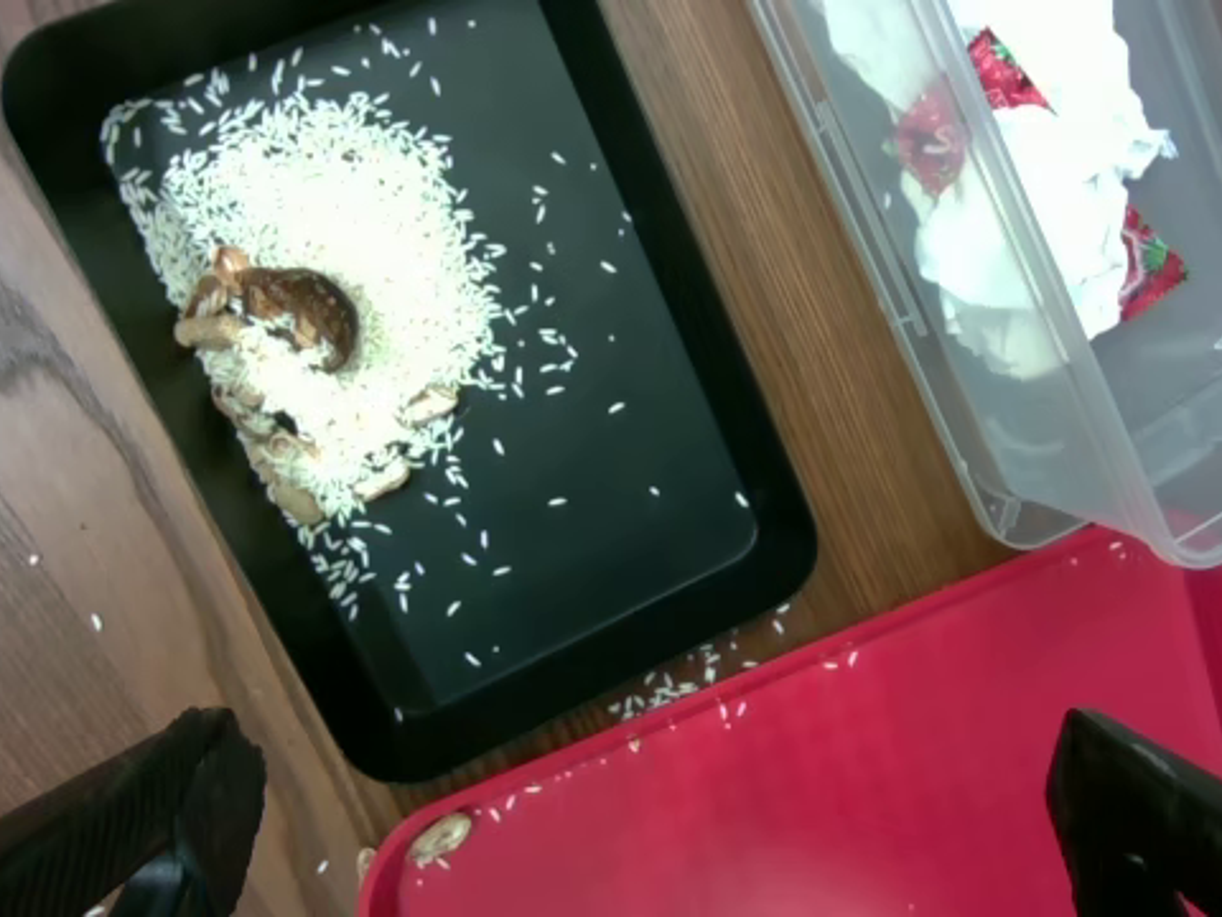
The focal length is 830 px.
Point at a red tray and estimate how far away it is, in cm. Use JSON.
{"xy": [826, 790], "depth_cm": 36.5}
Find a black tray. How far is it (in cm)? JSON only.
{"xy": [645, 571], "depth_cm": 34.0}
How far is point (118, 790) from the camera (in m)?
0.073
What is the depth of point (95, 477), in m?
0.298
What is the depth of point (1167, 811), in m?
0.074
